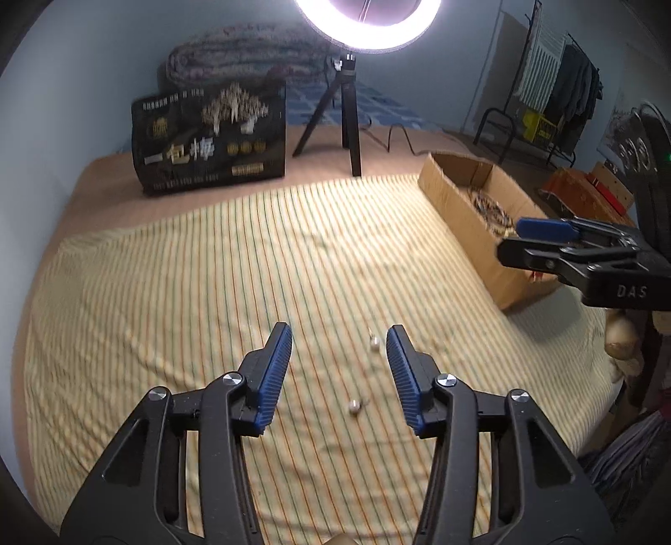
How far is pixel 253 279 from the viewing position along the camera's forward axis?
0.789 feet

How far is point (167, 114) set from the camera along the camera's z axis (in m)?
0.25

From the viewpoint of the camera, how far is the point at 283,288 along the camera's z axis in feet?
0.79

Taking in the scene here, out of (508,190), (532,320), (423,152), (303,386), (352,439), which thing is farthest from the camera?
(423,152)

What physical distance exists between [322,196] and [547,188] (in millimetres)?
1716

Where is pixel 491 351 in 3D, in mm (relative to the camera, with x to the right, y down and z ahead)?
(158, 88, 218)

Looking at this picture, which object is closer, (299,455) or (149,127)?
(299,455)

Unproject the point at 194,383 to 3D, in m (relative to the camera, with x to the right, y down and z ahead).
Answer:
(-0.112, 0.094, 0.166)

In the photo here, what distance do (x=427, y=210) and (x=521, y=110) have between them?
2.23m

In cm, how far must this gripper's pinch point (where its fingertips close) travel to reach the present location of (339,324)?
9.3

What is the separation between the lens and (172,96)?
0.24 metres

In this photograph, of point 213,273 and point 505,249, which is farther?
point 213,273

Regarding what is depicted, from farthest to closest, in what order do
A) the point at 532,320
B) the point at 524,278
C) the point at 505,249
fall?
the point at 532,320 → the point at 524,278 → the point at 505,249

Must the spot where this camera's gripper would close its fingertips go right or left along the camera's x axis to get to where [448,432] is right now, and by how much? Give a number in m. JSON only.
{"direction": "right", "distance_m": 0.030}

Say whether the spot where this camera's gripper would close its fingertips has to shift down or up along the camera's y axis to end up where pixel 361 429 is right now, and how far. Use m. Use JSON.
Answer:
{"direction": "down", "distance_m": 0.089}

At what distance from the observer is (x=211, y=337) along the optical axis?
0.640ft

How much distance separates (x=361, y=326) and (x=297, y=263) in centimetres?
9.2

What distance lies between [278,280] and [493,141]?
8.247 feet

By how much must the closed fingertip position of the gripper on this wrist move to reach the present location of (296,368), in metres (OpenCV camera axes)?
(-0.031, 0.048, 0.061)

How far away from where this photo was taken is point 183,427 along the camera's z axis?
6.1 cm

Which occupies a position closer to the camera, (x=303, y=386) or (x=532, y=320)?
(x=303, y=386)

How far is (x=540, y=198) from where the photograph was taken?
129.0cm

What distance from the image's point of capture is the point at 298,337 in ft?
0.69

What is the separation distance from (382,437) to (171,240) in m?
0.29

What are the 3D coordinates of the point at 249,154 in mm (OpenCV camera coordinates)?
(-122, -154, 325)

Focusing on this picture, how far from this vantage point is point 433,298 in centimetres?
25.3

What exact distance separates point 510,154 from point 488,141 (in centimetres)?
23.4
